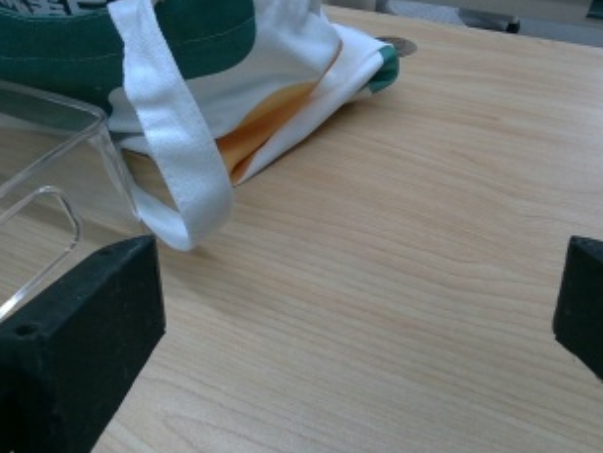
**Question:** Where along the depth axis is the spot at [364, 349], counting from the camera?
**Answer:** Around 0.187 m

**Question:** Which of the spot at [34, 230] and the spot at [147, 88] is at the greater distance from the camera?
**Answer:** The spot at [34, 230]

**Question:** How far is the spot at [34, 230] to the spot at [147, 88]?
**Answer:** Around 0.131 m

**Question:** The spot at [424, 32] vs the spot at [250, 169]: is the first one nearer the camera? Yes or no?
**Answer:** No

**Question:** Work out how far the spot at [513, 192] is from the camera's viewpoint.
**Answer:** Around 0.258 m

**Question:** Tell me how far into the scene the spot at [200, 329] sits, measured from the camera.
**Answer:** Around 0.196 m

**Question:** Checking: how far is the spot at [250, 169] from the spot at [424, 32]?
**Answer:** Around 0.290 m

